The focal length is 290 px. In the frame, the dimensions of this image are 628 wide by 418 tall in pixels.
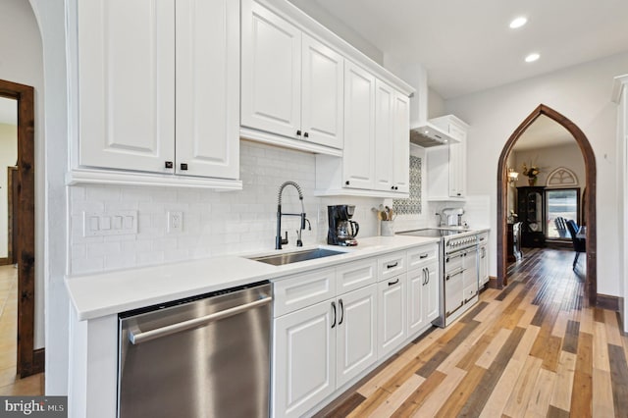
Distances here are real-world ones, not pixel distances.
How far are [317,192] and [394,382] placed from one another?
60.8 inches

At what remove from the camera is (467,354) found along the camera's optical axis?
245 centimetres

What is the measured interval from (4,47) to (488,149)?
218 inches

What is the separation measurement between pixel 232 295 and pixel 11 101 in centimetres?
507

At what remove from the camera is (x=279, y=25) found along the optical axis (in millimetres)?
1859

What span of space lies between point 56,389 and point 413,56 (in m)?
4.31

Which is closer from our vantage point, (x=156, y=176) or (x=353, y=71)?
(x=156, y=176)

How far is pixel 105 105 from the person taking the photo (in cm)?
123

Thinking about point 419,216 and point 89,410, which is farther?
point 419,216

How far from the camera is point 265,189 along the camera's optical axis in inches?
84.5

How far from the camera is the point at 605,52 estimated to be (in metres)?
3.52

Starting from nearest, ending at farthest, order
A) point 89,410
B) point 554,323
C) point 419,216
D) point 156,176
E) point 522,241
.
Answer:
point 89,410 < point 156,176 < point 554,323 < point 419,216 < point 522,241

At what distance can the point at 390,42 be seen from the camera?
328 centimetres

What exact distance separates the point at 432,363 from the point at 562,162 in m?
8.98

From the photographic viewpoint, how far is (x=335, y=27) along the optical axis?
283 cm

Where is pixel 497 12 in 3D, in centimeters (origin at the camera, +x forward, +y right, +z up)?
(278, 178, 190)

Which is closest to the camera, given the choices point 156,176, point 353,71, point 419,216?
point 156,176

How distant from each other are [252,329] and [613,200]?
180 inches

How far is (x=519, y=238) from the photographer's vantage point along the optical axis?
23.8 feet

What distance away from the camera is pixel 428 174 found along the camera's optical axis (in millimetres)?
4383

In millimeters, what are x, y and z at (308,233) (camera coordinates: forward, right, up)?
(2477, -46, -207)

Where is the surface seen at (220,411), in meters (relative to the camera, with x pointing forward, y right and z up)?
(1.25, -0.41, -0.88)

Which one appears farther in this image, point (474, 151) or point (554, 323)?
point (474, 151)
